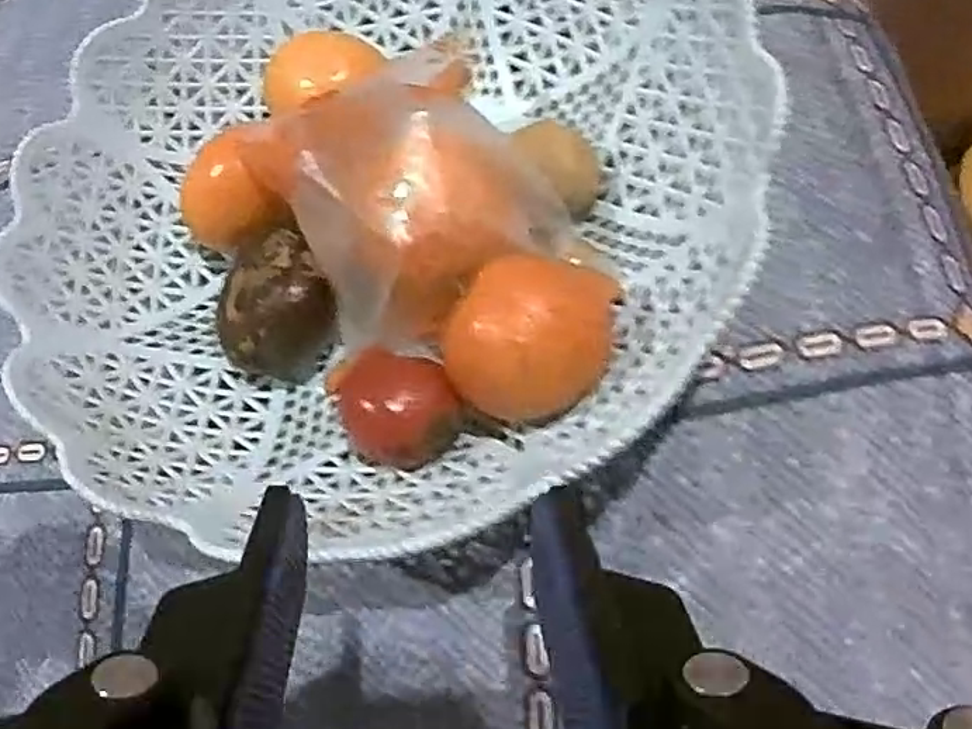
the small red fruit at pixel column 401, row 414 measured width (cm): 3
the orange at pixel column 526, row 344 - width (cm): 4
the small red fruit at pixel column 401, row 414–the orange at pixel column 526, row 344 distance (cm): 4
